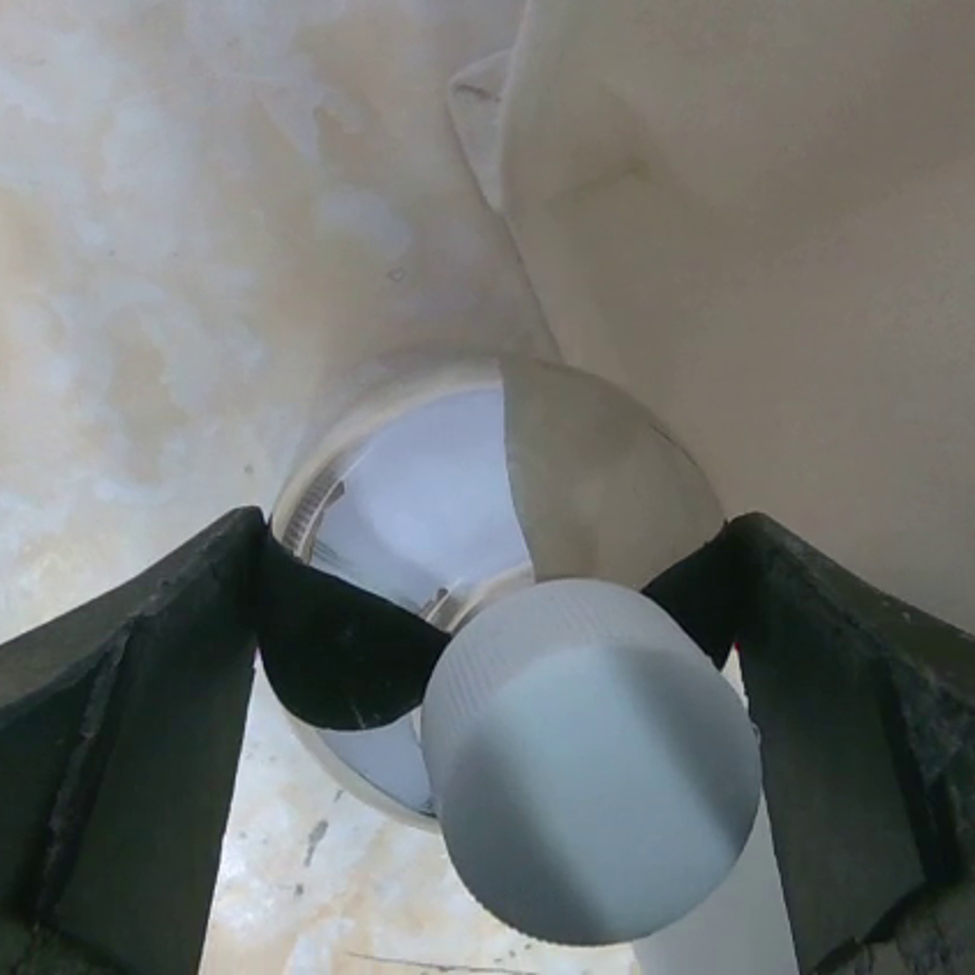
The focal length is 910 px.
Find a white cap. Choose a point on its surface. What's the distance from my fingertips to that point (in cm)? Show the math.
Where the fingertips would meet: pixel (502, 538), depth ≈ 14.9 cm
White cap: pixel (590, 749), depth ≈ 8.4 cm
Ahead = object depth - fingertip depth = 8.4 - 14.9 = -6.5 cm
Right of the fingertips ≈ 0.8 cm
Down from the fingertips ≈ 1.1 cm
Total distance = √(ahead² + right² + down²) = √((-6.5)² + 0.8² + 1.1²) = 6.6 cm
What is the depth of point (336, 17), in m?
0.226
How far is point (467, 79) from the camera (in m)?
0.232
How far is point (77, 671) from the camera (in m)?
0.084
